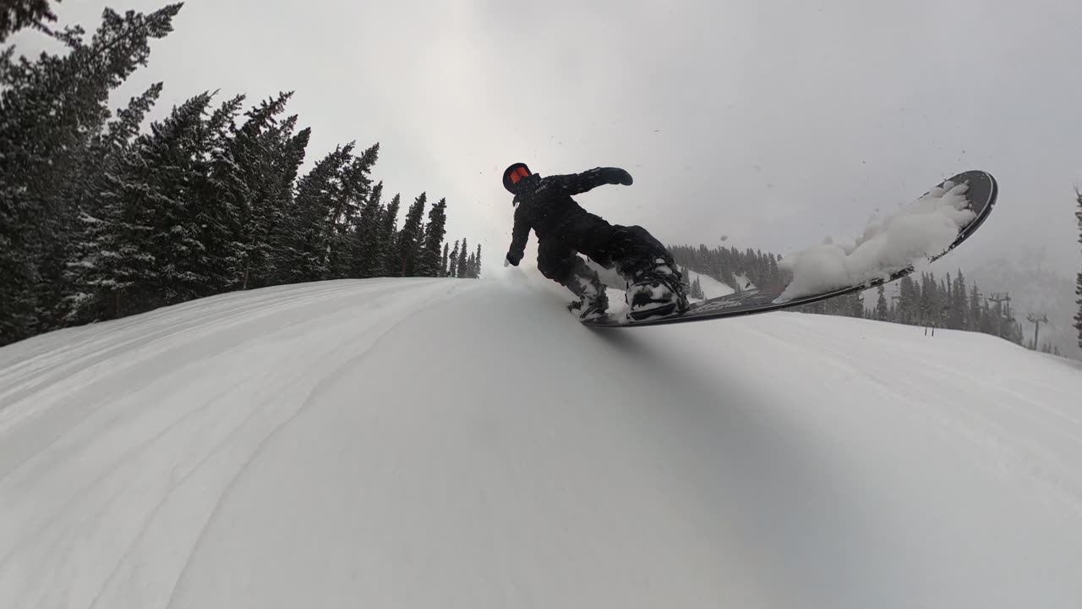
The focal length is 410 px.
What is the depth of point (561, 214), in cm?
173.4
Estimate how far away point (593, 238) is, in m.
1.633
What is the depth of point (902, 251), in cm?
116.1
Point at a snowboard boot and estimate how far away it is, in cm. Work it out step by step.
Position in the image: (656, 290)
Endpoints: (628, 313), (679, 272)
Apparent size = sqrt((679 - 628)^2 + (313 - 272)^2) = 65 px
Physical size: about 22.5 cm
Depth = focal length * physical size / apparent size = 410 * 22.5 / 65 = 141.9 cm
